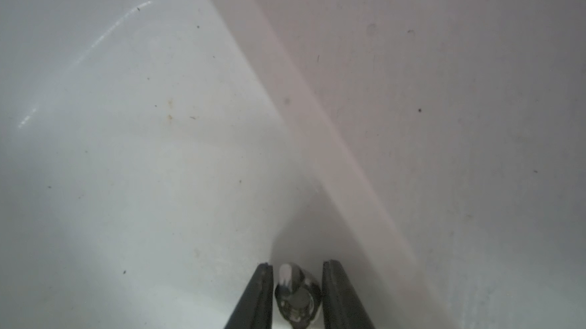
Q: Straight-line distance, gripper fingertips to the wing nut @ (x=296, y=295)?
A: roughly 0.011 m
